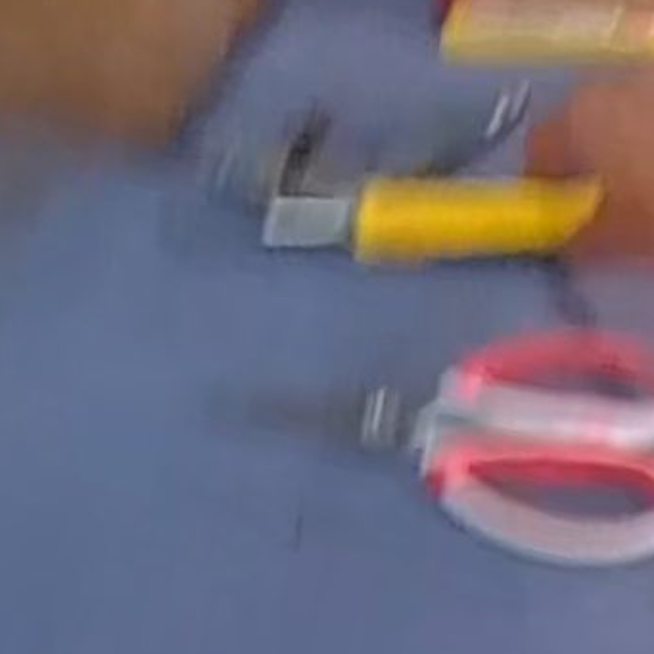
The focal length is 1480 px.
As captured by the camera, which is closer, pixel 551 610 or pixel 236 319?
pixel 551 610

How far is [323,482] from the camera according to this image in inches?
22.38

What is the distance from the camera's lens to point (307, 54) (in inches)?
31.15

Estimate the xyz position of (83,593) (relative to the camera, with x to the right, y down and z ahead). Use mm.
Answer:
(-90, 98, 544)

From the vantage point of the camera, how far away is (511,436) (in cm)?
55.8

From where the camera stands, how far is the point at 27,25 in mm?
685

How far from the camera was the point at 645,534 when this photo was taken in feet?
1.724

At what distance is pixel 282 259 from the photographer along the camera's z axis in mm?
647

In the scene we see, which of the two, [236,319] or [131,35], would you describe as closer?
[236,319]

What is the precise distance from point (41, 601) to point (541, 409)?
201mm

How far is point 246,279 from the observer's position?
0.641 meters

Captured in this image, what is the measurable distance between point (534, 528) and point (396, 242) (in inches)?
6.53

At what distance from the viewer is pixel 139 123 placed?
73.4 cm

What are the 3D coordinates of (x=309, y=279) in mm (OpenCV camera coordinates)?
(-7, -21, 644)

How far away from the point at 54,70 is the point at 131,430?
0.210 metres

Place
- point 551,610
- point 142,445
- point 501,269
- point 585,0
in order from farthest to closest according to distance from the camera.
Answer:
point 585,0 → point 501,269 → point 142,445 → point 551,610

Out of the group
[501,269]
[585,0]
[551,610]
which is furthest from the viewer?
[585,0]

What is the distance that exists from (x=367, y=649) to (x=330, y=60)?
368 mm

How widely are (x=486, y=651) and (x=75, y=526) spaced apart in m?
0.159

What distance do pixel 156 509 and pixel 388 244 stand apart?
16.5cm

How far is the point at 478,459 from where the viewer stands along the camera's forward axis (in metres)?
0.551

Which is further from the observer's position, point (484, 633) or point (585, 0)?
point (585, 0)

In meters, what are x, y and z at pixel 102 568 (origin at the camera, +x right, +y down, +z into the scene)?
(-0.083, 0.090, 0.548)
